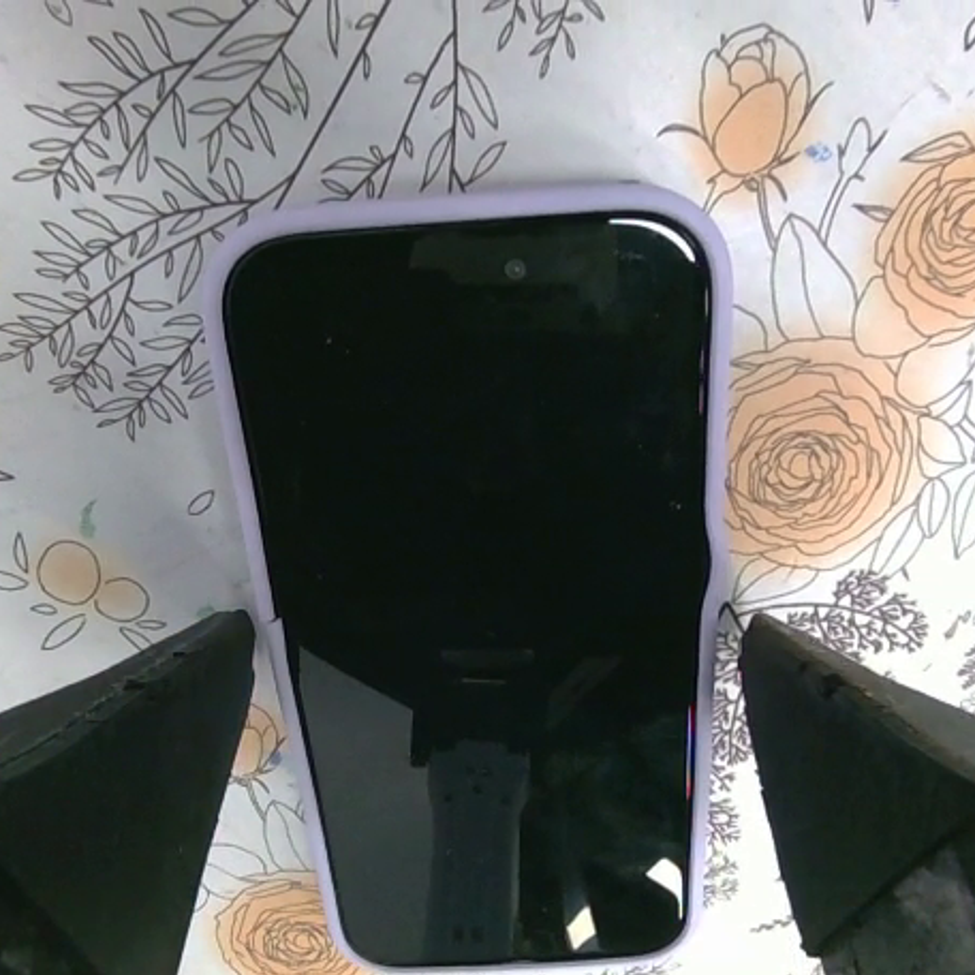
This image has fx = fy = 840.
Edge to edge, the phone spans 7 cm.
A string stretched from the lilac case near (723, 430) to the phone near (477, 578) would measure 5 cm.
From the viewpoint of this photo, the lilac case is 13 cm away.
